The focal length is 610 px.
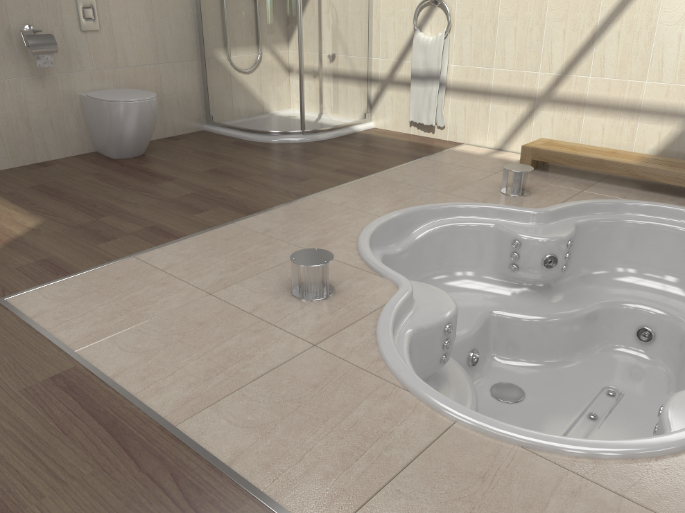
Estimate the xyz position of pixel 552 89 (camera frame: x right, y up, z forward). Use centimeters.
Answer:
(125, 99, 364)

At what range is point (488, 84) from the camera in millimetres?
3909

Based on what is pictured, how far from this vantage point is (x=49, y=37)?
11.3 ft

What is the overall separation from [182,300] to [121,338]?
277 mm

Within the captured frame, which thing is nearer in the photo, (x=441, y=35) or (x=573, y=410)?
(x=573, y=410)

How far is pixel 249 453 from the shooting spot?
1.40 meters

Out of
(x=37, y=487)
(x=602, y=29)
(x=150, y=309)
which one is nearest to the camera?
(x=37, y=487)

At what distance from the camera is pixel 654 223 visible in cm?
291

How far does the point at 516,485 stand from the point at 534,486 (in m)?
0.04

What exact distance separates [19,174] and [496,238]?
266 cm

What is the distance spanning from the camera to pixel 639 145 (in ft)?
11.2

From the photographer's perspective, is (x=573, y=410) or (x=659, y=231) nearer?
(x=573, y=410)

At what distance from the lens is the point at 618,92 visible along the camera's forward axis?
341cm

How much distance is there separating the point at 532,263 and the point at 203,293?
4.90ft

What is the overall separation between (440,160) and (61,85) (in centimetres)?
234

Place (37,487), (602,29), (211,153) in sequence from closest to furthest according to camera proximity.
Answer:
(37,487) → (602,29) → (211,153)

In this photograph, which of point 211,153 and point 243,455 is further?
point 211,153

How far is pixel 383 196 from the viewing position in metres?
3.12

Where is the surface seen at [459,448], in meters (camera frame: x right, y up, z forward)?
(0.27, -0.44, 1.41)

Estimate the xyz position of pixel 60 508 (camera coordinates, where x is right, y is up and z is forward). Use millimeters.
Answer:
(-574, -514, 1252)

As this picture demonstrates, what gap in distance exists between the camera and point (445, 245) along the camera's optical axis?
294 cm

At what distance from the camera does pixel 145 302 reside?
2071mm

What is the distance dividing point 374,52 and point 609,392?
9.38 ft
